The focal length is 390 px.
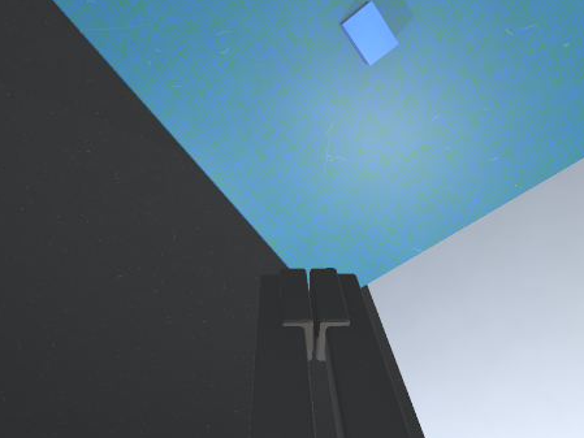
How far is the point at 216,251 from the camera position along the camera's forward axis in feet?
4.026

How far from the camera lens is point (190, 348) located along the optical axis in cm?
141.0

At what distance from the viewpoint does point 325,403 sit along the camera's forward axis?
1.580 metres

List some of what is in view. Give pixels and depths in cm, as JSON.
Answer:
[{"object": "block", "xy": [368, 33], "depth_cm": 32.4}]

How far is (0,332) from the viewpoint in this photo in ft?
4.350

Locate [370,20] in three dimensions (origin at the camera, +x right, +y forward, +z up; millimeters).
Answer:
(65, 319, 168)

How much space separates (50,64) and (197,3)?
836 millimetres

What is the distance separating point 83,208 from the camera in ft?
3.704

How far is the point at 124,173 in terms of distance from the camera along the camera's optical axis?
1085mm

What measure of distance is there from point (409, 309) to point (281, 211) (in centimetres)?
46.1

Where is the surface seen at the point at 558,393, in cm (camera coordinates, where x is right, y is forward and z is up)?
(33.7, 53.8, -21.9)

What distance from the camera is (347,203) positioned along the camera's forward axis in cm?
42.5

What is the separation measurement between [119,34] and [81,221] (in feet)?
3.160

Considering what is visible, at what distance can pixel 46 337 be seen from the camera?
1348 millimetres
